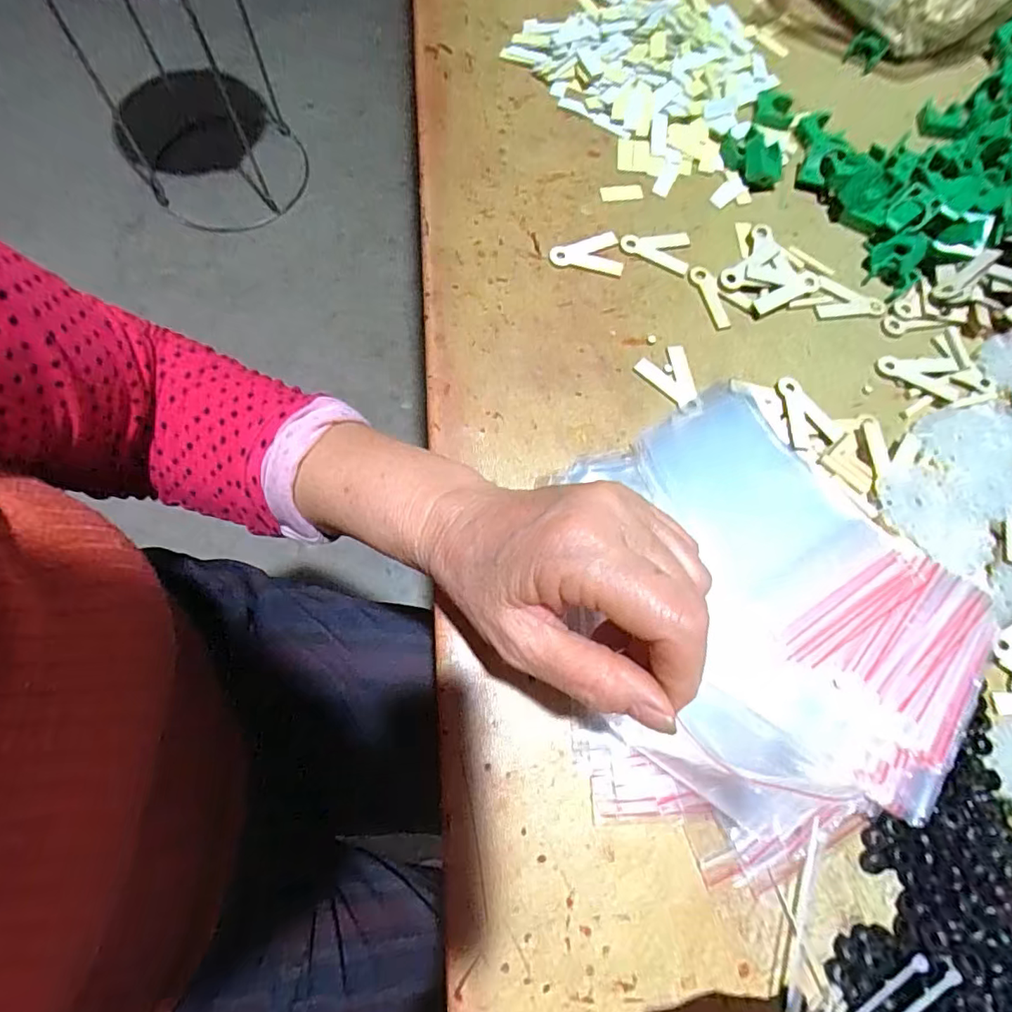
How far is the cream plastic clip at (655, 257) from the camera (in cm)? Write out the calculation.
Edge pixels: (619, 243), (689, 243)
Real size ≈ 4.5 cm
Apparent size = 689 − 619 = 70 px
Focal length ≈ 540 px
Depth = focal length × real size ÷ apparent size = 540 × 4.5 ÷ 70 = 34.7 cm
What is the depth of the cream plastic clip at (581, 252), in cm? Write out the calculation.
Edge pixels: (549, 259), (618, 243)
Real size ≈ 4.5 cm
Apparent size = √((618 − 549)² + (259 − 243)²) = 71 px
Depth = focal length × real size ÷ apparent size = 540 × 4.5 ÷ 71 = 34.2 cm
